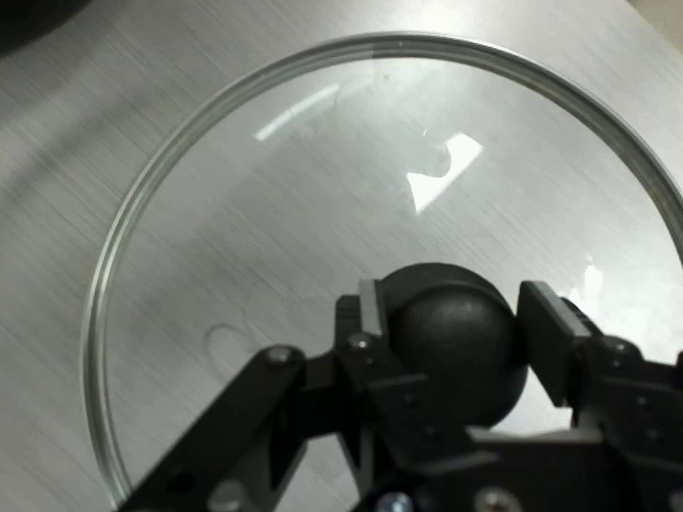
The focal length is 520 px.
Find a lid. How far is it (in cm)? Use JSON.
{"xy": [399, 151], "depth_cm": 33.7}
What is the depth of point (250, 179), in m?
0.322
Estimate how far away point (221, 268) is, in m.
0.313
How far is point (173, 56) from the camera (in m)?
0.324
